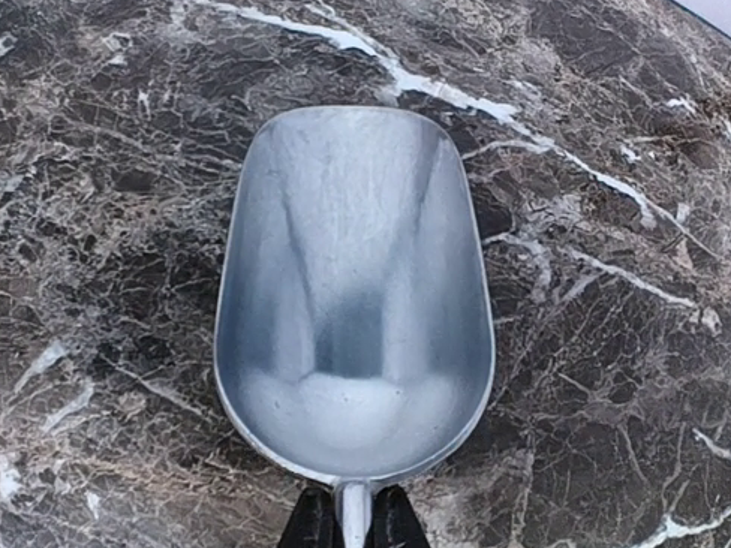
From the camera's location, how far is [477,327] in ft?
0.35

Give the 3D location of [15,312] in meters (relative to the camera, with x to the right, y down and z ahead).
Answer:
(-0.115, 0.014, 0.142)

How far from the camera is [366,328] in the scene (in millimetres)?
117

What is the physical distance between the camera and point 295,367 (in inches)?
4.38

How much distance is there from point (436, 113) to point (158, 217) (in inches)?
4.51

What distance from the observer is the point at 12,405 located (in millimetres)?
135

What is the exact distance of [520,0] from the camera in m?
0.23

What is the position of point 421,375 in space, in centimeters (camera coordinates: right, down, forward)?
(1.2, 2.2, 11.0)

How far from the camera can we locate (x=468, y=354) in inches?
4.16

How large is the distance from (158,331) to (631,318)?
18.8 cm

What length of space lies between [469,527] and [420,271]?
10.5 centimetres

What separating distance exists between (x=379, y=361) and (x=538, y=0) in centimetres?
22.0

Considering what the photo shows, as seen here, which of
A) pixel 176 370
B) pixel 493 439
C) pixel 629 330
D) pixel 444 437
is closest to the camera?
pixel 444 437

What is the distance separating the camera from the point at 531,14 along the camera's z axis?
0.23 meters

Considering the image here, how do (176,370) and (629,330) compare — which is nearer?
(176,370)

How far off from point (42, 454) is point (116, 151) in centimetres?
10.6

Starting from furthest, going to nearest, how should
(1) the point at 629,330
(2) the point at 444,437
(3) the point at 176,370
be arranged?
(1) the point at 629,330
(3) the point at 176,370
(2) the point at 444,437

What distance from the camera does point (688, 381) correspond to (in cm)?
20.5

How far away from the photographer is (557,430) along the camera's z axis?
18.2cm

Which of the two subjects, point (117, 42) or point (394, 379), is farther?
point (117, 42)

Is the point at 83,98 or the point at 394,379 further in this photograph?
the point at 83,98

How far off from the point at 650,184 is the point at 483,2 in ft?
0.40

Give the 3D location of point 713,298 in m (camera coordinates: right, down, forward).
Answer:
(0.177, 0.015, 0.221)
